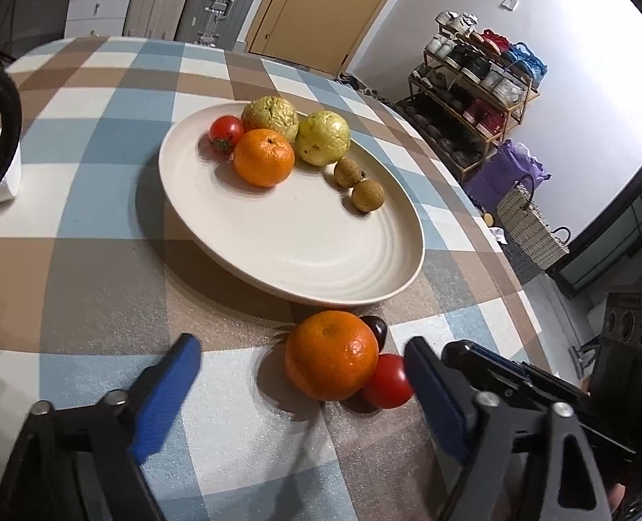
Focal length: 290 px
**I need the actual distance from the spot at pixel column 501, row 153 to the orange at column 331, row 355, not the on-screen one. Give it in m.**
About 1.505m.

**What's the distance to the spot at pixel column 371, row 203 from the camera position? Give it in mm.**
About 229mm.

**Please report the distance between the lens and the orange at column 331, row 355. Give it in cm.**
About 11.3cm.

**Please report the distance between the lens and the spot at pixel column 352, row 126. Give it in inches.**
About 14.6in.

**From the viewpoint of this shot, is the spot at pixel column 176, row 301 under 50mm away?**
No.

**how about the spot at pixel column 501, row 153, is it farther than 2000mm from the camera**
No.

